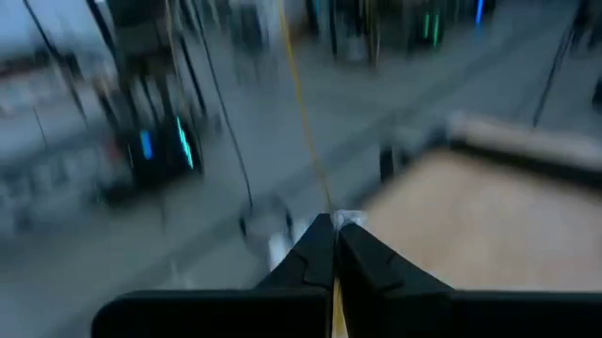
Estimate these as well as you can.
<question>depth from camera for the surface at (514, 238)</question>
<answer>44 cm</answer>
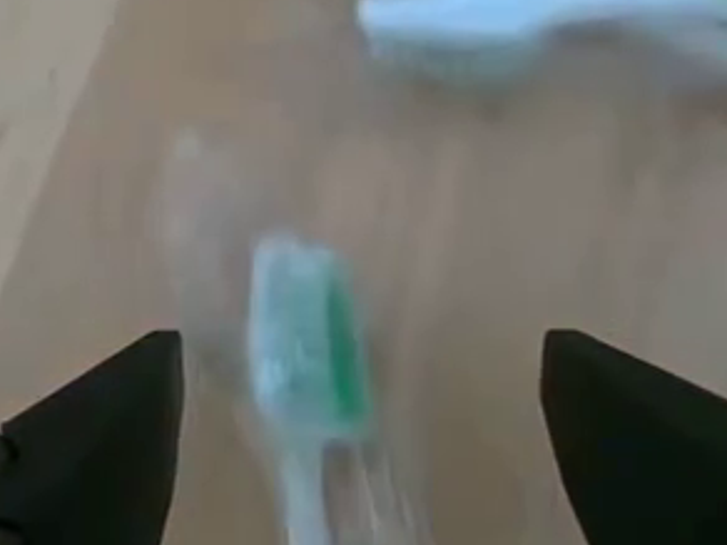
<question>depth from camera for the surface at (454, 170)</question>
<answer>14 cm</answer>
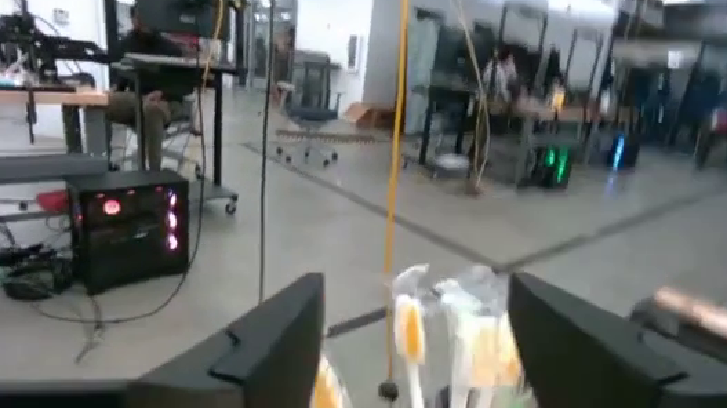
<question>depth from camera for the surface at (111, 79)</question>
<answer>264 cm</answer>
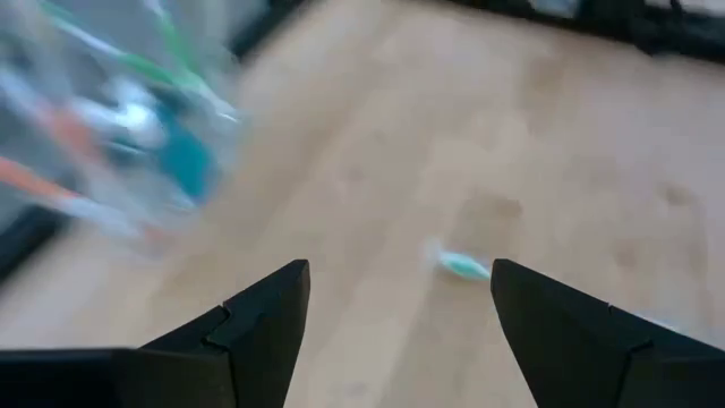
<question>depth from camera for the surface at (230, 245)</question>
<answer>30 cm</answer>
